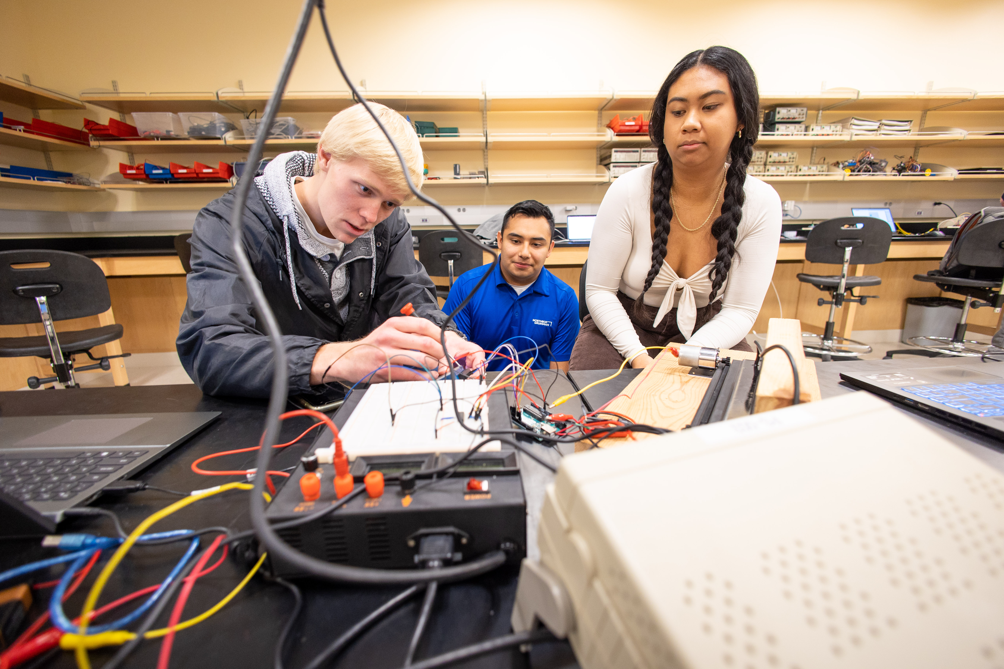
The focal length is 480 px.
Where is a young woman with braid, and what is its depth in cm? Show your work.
Pixel: (685, 224)
Opposite edges: (640, 365), (736, 52)
Size in pixels = √((736 − 640)² + (365 − 52)²) = 327 px
Real size ≈ 64.1 cm
Distance from the camera = focal length × real size ÷ size in pixels = 480 × 64.1 ÷ 327 = 94.1 cm
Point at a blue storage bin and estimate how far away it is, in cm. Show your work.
Pixel: (38, 173)
Opposite edges: (5, 175), (72, 177)
Size in pixels = √((72 − 5)² + (177 − 175)²) = 67 px
Real size ≈ 26.6 cm
Distance from the camera = focal length × real size ÷ size in pixels = 480 × 26.6 ÷ 67 = 190.6 cm
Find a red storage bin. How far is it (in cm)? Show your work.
Pixel: (58, 131)
Opposite edges: (31, 124), (89, 139)
Size in pixels = √((89 − 31)² + (139 − 124)²) = 60 px
Real size ≈ 24.1 cm
Distance from the camera = focal length × real size ÷ size in pixels = 480 × 24.1 ÷ 60 = 192.8 cm
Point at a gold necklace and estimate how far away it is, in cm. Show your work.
Pixel: (709, 214)
Opposite edges: (677, 222), (724, 188)
Size in pixels = √((724 − 677)² + (222 − 188)²) = 58 px
Real size ≈ 11.5 cm
Distance from the camera = focal length × real size ÷ size in pixels = 480 × 11.5 ÷ 58 = 95.2 cm
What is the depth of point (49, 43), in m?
2.051
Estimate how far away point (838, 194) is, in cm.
237.7
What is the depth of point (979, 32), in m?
2.248
